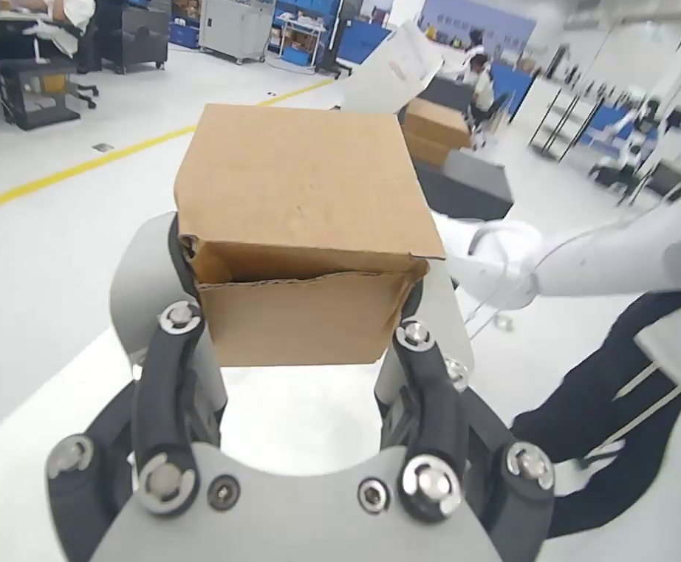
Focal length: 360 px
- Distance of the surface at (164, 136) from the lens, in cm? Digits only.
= 270
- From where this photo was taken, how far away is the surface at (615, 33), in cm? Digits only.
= 624
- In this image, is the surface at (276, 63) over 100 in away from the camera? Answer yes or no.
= Yes.
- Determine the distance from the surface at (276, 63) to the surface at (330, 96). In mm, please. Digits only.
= 1800
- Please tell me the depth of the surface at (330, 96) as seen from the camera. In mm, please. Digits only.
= 5193
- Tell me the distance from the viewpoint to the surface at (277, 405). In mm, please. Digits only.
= 642
